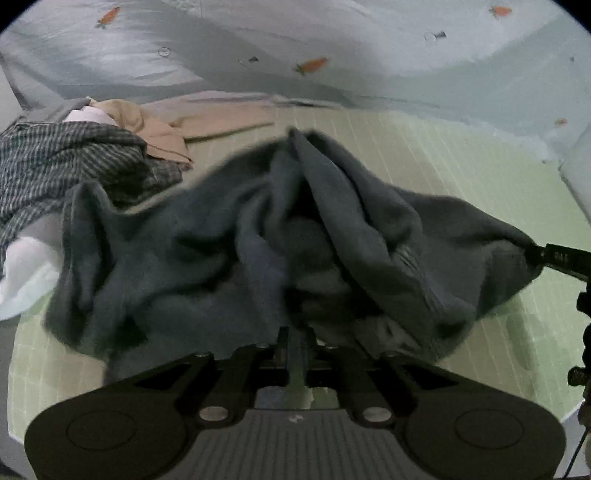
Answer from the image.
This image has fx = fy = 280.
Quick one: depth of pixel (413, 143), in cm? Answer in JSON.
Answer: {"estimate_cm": 49.0}
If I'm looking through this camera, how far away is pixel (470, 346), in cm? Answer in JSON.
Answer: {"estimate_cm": 28.8}
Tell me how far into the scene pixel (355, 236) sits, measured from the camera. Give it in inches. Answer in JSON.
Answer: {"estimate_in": 7.2}
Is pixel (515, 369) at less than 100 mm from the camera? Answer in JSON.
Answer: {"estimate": false}
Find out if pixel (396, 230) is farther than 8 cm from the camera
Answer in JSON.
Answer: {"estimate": true}
